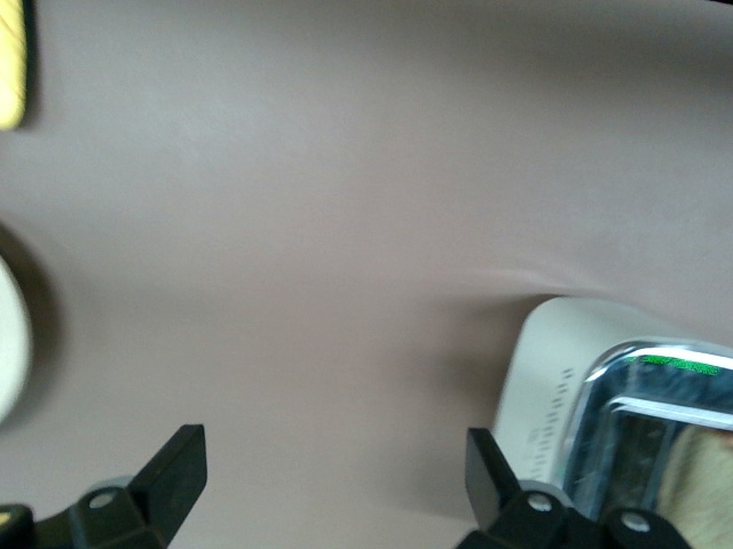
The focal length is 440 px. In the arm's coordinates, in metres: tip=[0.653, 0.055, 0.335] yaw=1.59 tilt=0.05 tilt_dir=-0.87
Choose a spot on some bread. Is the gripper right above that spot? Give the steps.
Bread: pixel (701, 503)
Spot straight below the gripper: (368, 285)
Gap right in the picture: about 0.259 m
Gap up in the picture: about -0.143 m
Picture right, in the arm's axes = (cos(yaw), sin(yaw)) = (cos(1.59), sin(1.59)) = (-0.019, 1.000)
Picture up, in the arm's axes = (-sin(yaw), cos(yaw)) = (-1.000, -0.019)
Move = gap right * picture right + gap up * picture up = 0.259 * (-0.019, 1.000) + (-0.143) * (-1.000, -0.019) = (0.138, 0.262) m
Target = tip + move = (0.653, 0.055) + (0.138, 0.262) = (0.791, 0.317) m
Length of the move = sqrt(0.138^2 + 0.262^2) = 0.296 m
Lined up (within 0.02 m)? 0.296 >= 0.02, so no
